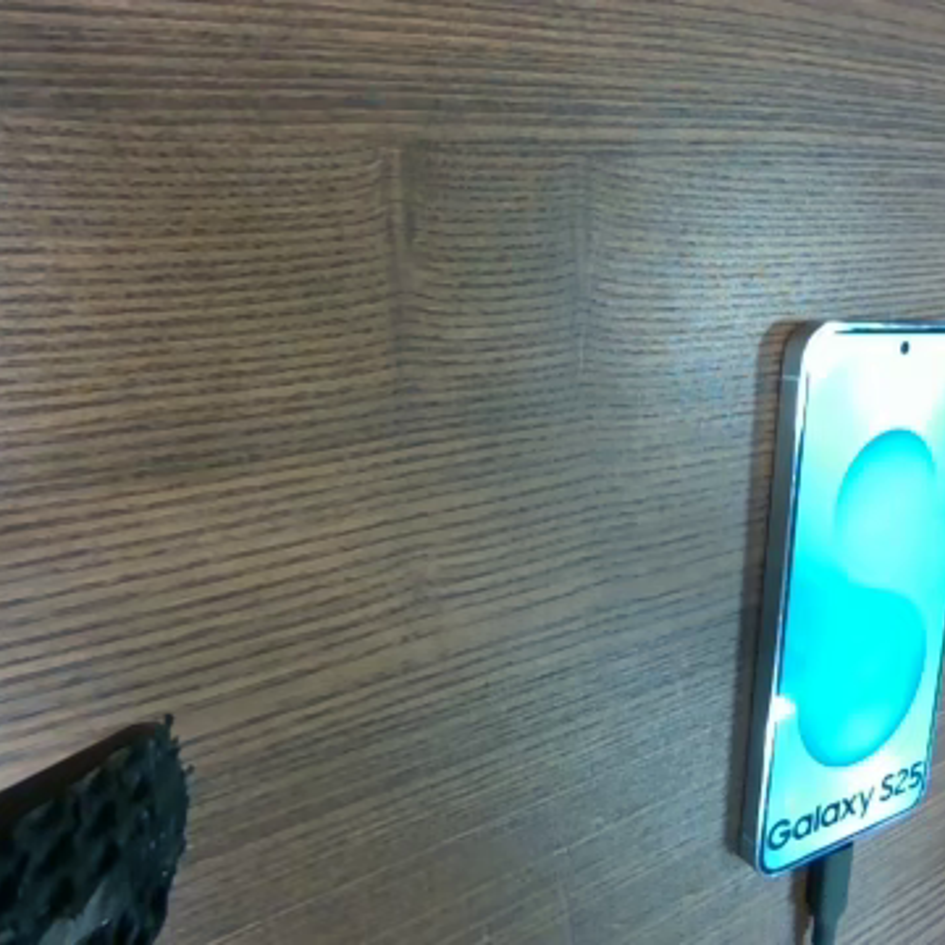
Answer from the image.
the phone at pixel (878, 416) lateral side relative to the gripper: right
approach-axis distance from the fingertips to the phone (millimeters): 122
